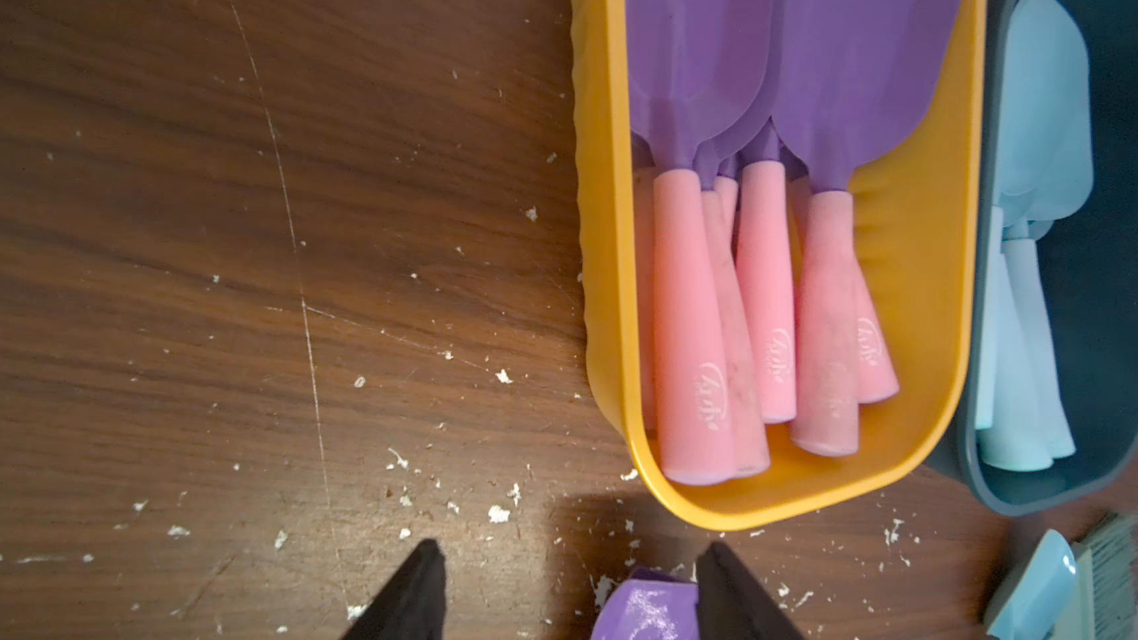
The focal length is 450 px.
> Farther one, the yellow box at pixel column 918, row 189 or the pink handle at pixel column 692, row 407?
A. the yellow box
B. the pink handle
A. the yellow box
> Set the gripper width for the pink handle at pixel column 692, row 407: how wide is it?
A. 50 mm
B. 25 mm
B. 25 mm
